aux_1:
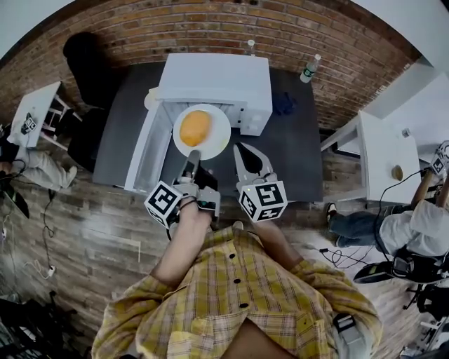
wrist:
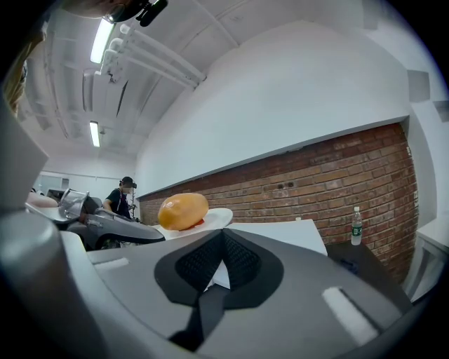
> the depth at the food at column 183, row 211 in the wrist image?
approximately 0.168 metres
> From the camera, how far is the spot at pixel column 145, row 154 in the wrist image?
approximately 2.583 metres
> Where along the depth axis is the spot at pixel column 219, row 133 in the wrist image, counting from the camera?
approximately 0.909 metres
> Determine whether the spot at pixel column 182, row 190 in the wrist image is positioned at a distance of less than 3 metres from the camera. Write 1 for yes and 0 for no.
1
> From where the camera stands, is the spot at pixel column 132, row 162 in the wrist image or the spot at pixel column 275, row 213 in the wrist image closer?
the spot at pixel column 275, row 213 in the wrist image
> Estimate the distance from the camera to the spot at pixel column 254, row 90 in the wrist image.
approximately 0.721 metres
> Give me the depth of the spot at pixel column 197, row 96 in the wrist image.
approximately 1.219 metres
